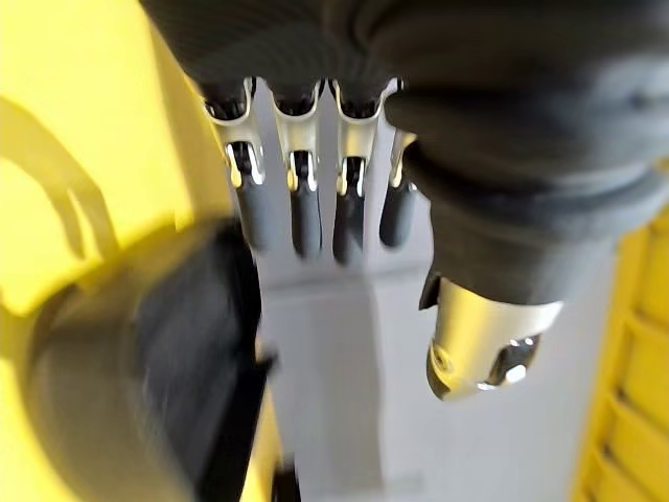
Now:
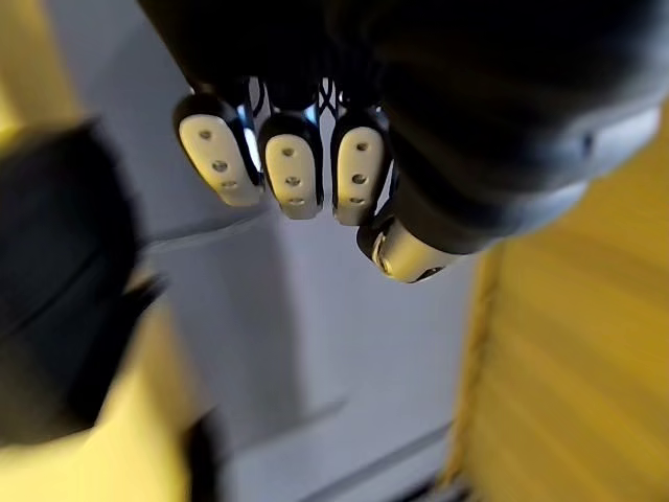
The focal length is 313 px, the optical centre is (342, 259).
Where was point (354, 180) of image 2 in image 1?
moved
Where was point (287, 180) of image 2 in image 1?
moved
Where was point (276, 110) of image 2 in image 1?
on the gripper
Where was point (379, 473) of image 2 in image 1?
out of view
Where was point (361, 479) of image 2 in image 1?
out of view
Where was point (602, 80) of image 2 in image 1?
on the gripper
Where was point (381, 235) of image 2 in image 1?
on the gripper
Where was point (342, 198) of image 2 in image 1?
moved
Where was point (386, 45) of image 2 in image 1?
on the gripper
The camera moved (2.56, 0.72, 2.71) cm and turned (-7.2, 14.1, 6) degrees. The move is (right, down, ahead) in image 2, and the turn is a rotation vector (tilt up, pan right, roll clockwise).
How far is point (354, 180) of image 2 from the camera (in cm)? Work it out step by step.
Same point in image 1: it moved, so can't triangulate
Estimated depth ≈ 11.1 cm
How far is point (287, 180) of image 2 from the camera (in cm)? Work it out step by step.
Same point in image 1: it moved, so can't triangulate
Estimated depth ≈ 10.9 cm
